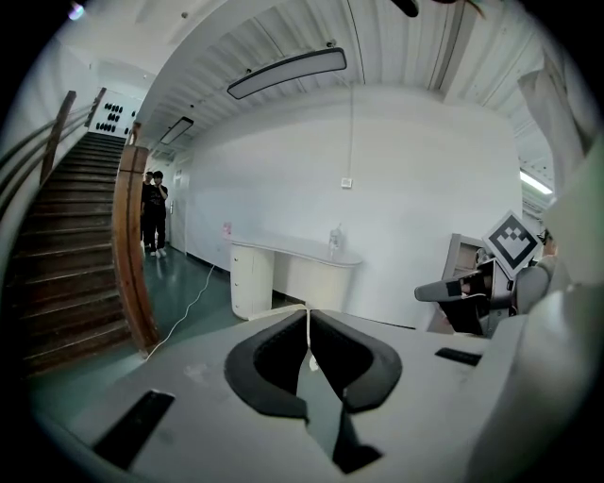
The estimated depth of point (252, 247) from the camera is 102.8 centimetres.
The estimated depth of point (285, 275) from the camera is 149.1 centimetres.
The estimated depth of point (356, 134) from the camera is 111.9 centimetres.
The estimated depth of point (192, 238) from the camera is 214.0 centimetres.
